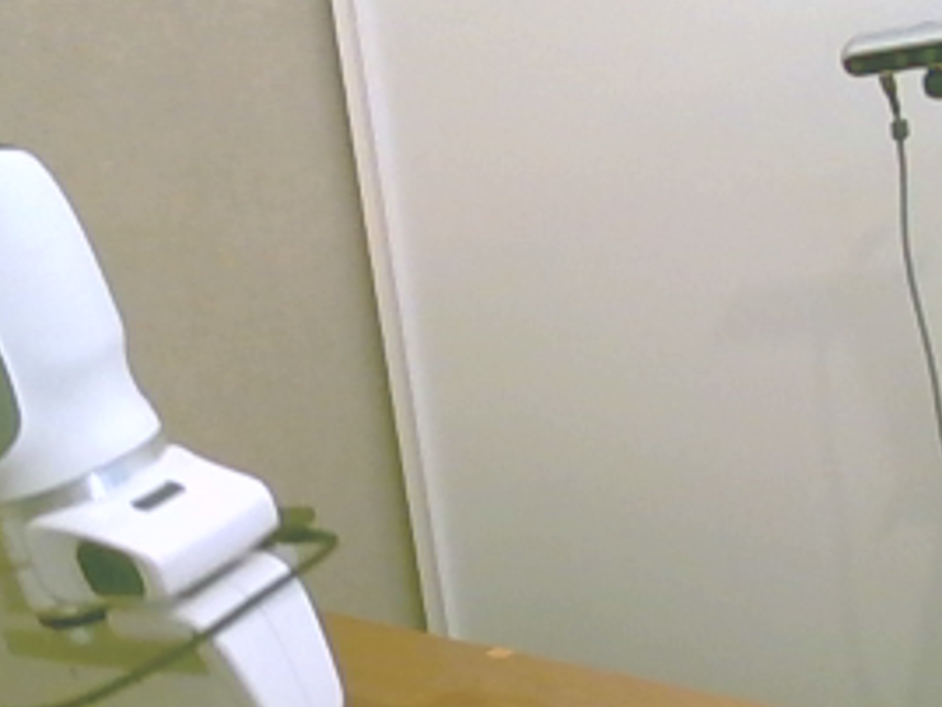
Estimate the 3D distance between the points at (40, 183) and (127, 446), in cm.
10.5
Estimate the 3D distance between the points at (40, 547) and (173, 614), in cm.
5.9
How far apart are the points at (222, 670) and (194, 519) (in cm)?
6.0
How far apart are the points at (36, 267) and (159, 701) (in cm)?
18.2
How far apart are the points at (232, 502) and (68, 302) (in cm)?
9.8
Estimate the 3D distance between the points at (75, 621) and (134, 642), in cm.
2.5
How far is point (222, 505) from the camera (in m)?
0.528
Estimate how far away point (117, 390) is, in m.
0.544
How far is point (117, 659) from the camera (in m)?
0.571
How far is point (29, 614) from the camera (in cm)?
59.8
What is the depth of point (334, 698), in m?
0.542
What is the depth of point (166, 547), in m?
0.504
